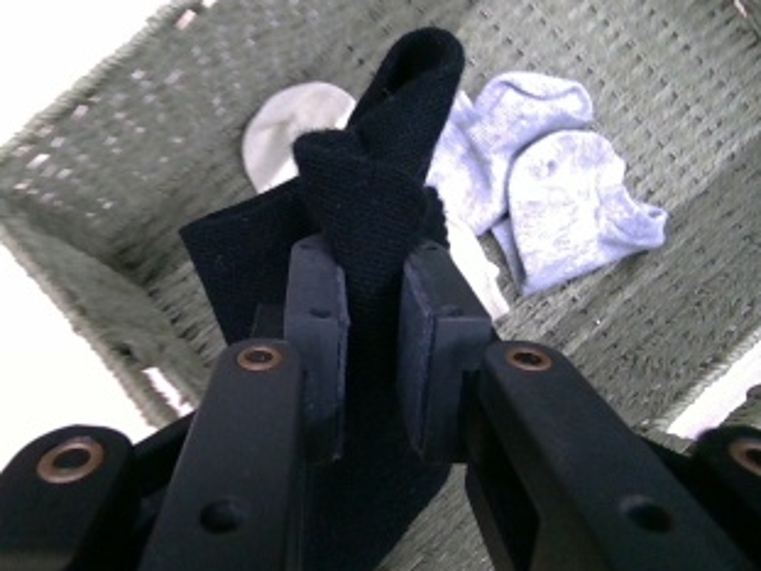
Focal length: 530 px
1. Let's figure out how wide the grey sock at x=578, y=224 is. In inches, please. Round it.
3 in
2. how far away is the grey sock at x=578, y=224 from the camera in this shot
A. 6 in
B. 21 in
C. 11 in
C
